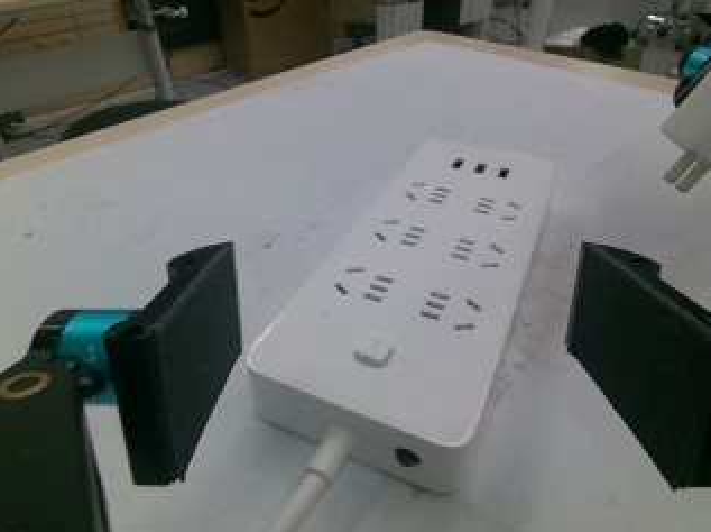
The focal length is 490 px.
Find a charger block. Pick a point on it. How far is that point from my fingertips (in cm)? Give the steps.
Where the fingertips would meet: at (402, 301), depth ≈ 11.4 cm
Charger block: at (373, 360), depth ≈ 17.5 cm
Forward = object depth − fingertip depth = 17.5 − 11.4 = 6.1 cm
Right of the fingertips ≈ -0.5 cm
Down from the fingertips ≈ 2.5 cm
Straight-line distance = √(forward² + right² + down²) = √(6.1² + (-0.5)² + 2.5²) = 6.6 cm
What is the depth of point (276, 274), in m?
0.262
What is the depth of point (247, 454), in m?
0.182
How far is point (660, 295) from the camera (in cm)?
8.1
